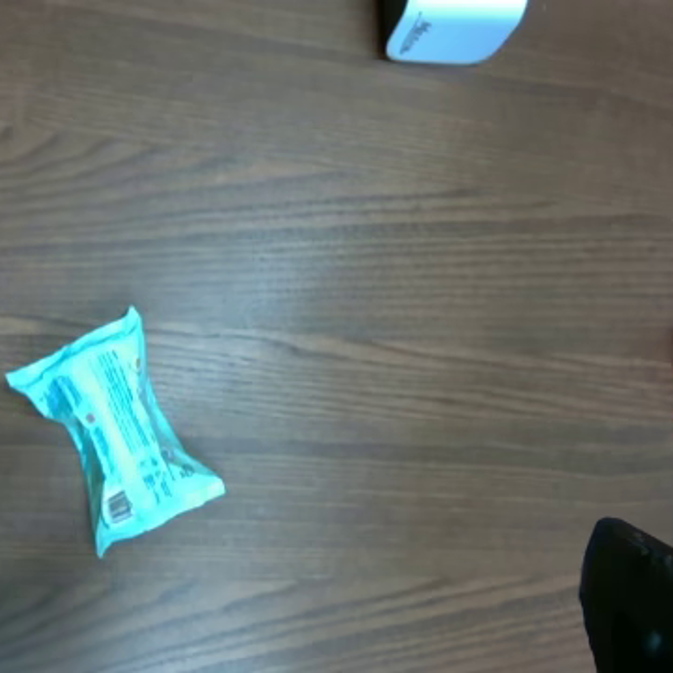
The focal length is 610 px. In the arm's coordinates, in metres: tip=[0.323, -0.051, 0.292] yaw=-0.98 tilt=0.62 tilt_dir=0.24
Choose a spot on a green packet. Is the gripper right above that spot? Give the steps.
Green packet: at (88, 386)
Spot straight below the gripper: (142, 447)
Gap right in the image ≈ -0.032 m
Gap up in the image ≈ 0.036 m
Image right, in the arm's axes = (cos(yaw), sin(yaw)) = (cos(-0.98), sin(-0.98)) = (0.557, -0.830)
Image up, in the arm's axes = (-sin(yaw), cos(yaw)) = (0.830, 0.557)
Move = gap right × image right + gap up × image up = -0.032 × (0.557, -0.830) + 0.036 × (0.830, 0.557) = (0.012, 0.047) m
Target = tip + move = (0.323, -0.051) + (0.012, 0.047) = (0.335, -0.004) m
Distance to move = √(0.012² + 0.047²) = 0.049 m
Lined up (within 0.02 m)? 0.049 ≥ 0.02, so no
